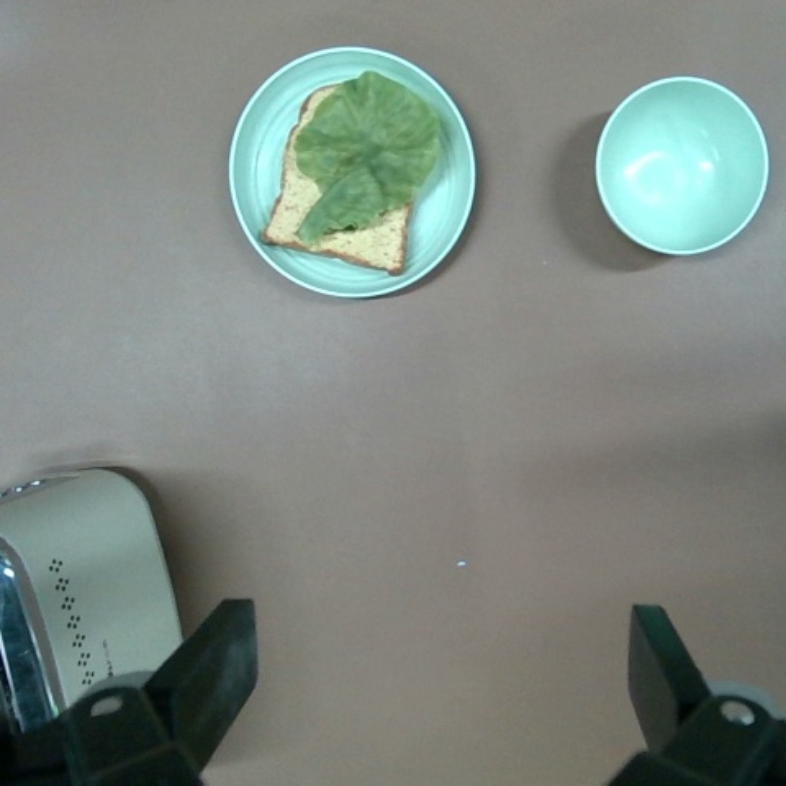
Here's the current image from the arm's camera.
Along the gripper's forward direction, how far do the fingertips have left to the leaf located at (x=367, y=146)? Roughly is fine.
=> 36cm more.
Along the gripper's forward direction, how far do the fingertips have left to the toaster located at (x=64, y=605)? Roughly is fine.
=> 24cm more.
Relative to the gripper's current aim, how far over and up or down is the leaf located at (x=367, y=146)? Roughly is fine.
=> Jog 8cm left and 23cm up.
What lateral offset separates the toaster located at (x=64, y=605) from the gripper's fingertips? Roughly is fine.
=> 27cm left to line up with the toaster located at (x=64, y=605).
